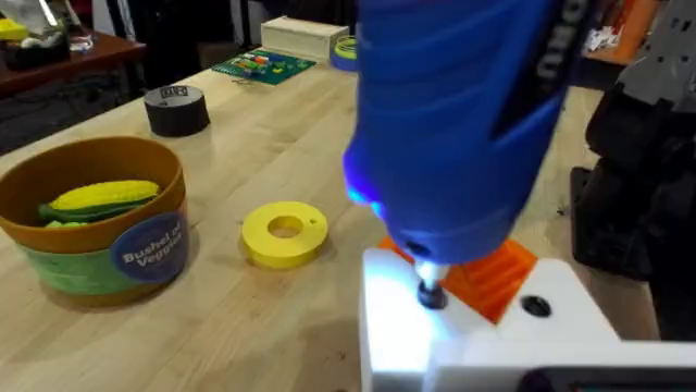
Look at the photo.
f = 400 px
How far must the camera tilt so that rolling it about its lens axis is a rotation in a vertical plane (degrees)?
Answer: ~36 degrees.
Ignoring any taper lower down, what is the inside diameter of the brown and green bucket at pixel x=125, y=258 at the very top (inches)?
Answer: ~5.3 in.
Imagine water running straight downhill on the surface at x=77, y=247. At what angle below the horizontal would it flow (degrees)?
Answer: ~86 degrees.
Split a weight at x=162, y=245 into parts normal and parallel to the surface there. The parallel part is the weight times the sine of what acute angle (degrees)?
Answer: ~84 degrees.
